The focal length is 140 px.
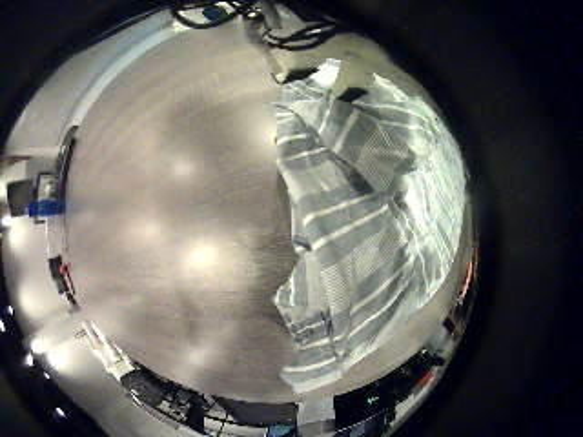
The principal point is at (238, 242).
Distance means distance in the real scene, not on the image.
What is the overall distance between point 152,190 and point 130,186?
50 mm

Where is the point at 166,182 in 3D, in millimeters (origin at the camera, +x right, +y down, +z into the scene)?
(-75, -63, 127)

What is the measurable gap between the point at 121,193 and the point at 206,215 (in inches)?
5.99

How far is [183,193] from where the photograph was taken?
0.409 feet

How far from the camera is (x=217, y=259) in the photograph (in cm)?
12.6

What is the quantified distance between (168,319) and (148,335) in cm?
9.9

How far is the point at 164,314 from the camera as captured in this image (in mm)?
162

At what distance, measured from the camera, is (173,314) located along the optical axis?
0.157 metres

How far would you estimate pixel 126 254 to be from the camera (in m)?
0.166

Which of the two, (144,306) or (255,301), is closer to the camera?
(255,301)

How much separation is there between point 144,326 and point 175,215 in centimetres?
21.3

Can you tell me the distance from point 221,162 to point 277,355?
0.213 metres

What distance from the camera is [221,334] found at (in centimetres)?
14.2

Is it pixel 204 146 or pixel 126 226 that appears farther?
pixel 126 226

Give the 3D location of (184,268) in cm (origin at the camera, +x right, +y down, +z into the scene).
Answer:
(-5.6, 2.8, 13.9)

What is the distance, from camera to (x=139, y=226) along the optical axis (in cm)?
14.9

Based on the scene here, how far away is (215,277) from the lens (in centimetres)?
13.0

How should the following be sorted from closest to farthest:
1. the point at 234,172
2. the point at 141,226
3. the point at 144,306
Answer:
the point at 234,172 → the point at 141,226 → the point at 144,306

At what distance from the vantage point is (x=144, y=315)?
0.180 metres

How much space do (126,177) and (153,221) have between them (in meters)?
0.091

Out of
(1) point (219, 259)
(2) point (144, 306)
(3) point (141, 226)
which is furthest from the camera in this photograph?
(2) point (144, 306)

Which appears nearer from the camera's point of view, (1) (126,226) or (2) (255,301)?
(2) (255,301)

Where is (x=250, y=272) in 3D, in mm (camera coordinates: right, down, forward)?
(12, 27, 119)
